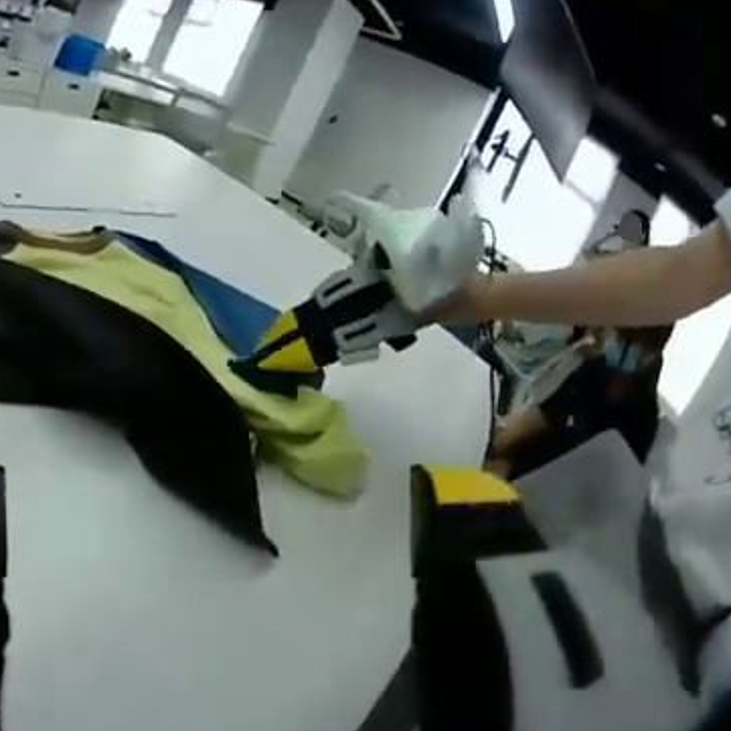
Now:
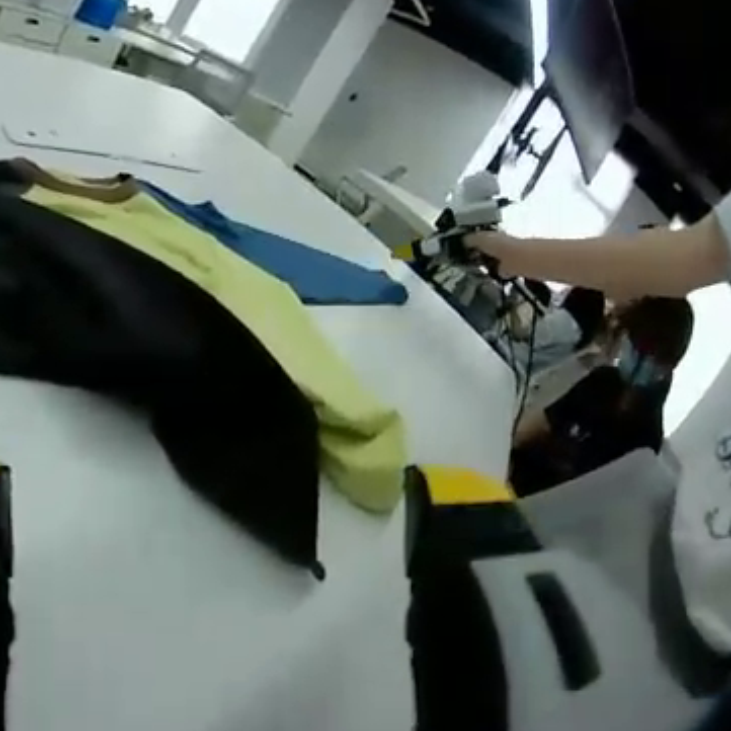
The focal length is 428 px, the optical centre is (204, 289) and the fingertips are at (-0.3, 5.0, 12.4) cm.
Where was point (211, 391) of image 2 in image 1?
[170, 406]
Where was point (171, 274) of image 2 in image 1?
[130, 315]
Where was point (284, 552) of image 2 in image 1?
[246, 537]
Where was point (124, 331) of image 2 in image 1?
[98, 363]
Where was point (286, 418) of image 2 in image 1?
[227, 425]
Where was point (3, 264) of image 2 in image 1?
out of view
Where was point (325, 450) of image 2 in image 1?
[280, 450]
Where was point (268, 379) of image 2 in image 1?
[211, 393]
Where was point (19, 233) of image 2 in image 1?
[4, 288]
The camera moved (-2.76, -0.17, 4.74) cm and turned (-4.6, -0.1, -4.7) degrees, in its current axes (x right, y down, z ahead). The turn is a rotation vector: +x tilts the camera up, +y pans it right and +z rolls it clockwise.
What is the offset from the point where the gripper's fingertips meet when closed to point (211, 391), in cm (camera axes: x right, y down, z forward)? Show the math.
Same point in image 1: (170, 406)
Lens distortion: small
Corrected for the turn = (170, 406) rotated by (4.6, 0.1, 4.7) degrees = (163, 367)
Disparity in x = 163 - 211 = -48 px
Pixels from centre = 163 - 204 = -41 px
Depth = (focal length × move right - pixels from centre × move ahead) / disparity = (428 × (-2.76) - (-41) × 4.74) / (-48) = (-1181.28 - (-194.34)) / (-48) = -986.94 / (-48) = 20.6 cm
Right of the camera = (x - centre x) × depth / focal length = (211 - 204) × 20.6 / 428 = 0.3 cm
Down from the camera = (y - centre y) × depth / focal length = (391 - 289) × 20.6 / 428 = 4.9 cm
From the fingertips = (right, down, depth) - fingertips = (0.3, 4.9, 20.6) - (-0.3, 5.0, 12.4) = (0.6, -0.1, 8.2) cm
If I closed now, would that point be between the fingertips? no
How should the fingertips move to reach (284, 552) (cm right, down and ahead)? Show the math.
Same point in image 1: (246, 537)
Lens distortion: too large to triangulate
Estimated depth ≈ 18.8 cm
Right of the camera ≈ 4.2 cm
Down from the camera ≈ 13.6 cm
From the fingertips = (right, down, depth) - fingertips = (4.2, 13.6, 18.8) - (-0.3, 5.0, 12.4) = (4.5, 8.6, 6.4) cm
If I closed now, would that point be between the fingertips? no
